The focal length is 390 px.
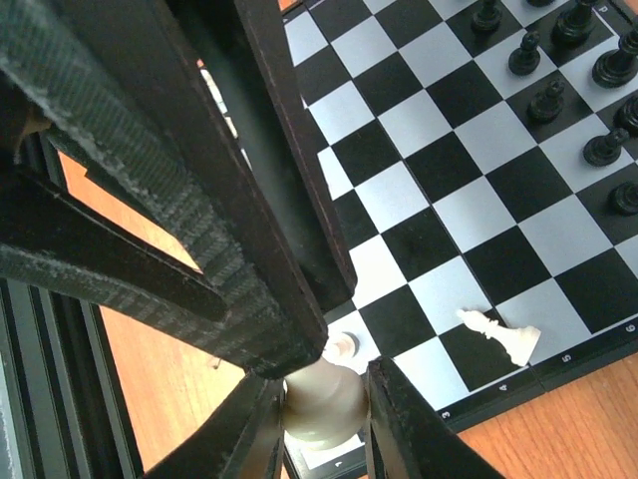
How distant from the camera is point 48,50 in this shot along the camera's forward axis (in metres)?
0.037

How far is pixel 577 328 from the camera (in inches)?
7.42

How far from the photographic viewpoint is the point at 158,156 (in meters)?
0.044

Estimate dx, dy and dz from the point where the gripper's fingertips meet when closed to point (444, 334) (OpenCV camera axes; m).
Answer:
(0.064, 0.016, 0.109)

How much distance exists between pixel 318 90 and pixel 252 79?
0.642 feet

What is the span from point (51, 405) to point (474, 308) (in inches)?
11.92

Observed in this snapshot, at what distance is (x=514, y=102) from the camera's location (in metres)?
0.213

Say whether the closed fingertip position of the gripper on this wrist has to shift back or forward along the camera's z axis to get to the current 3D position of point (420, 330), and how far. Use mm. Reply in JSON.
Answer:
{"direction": "forward", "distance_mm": 113}

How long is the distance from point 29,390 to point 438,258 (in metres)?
0.315

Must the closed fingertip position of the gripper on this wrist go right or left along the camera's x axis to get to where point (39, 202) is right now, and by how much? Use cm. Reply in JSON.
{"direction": "left", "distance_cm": 4.9}

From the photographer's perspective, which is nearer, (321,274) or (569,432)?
(321,274)

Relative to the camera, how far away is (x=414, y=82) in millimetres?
231

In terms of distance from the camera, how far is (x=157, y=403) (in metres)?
0.262

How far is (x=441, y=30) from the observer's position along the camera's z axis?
23.2 cm

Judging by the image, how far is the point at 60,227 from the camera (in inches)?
2.53

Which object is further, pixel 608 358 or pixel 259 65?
pixel 608 358

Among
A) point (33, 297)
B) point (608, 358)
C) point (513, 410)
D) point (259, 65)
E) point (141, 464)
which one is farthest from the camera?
point (33, 297)

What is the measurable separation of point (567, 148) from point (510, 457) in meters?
0.164

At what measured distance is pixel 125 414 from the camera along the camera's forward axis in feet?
0.913

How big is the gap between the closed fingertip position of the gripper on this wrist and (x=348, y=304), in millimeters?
126

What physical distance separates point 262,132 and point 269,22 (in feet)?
0.061

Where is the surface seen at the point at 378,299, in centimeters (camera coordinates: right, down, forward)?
(3.3, 3.4, 21.7)

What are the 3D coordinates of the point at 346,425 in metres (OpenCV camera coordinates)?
(0.005, 0.038, 0.079)

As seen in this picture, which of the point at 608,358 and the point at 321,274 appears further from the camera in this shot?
the point at 608,358

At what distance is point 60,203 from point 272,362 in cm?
4.7

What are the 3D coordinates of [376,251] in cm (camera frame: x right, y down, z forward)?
(3.2, 0.7, 22.1)

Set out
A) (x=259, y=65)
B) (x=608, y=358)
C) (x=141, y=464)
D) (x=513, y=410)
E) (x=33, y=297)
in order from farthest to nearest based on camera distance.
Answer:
(x=33, y=297) → (x=141, y=464) → (x=513, y=410) → (x=608, y=358) → (x=259, y=65)
